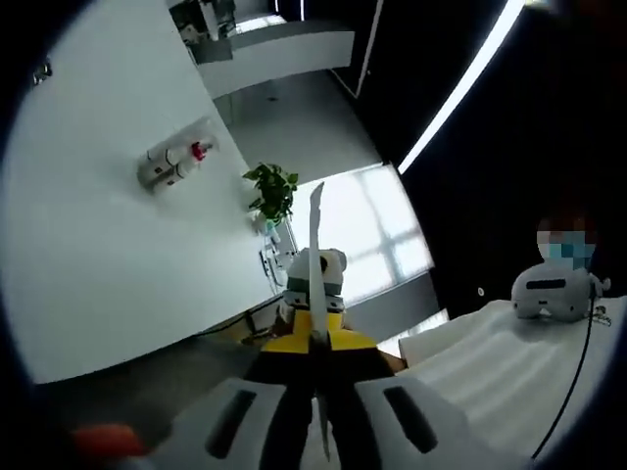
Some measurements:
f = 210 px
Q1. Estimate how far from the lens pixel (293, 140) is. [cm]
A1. 283.3

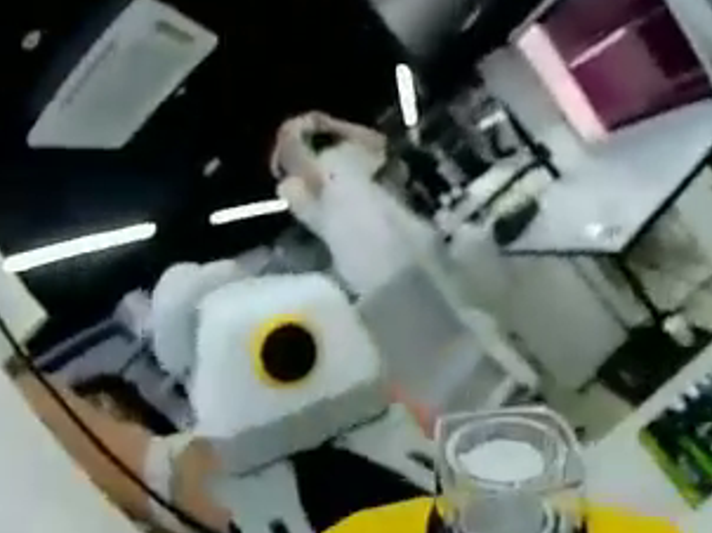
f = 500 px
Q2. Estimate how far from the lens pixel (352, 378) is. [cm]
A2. 18.7

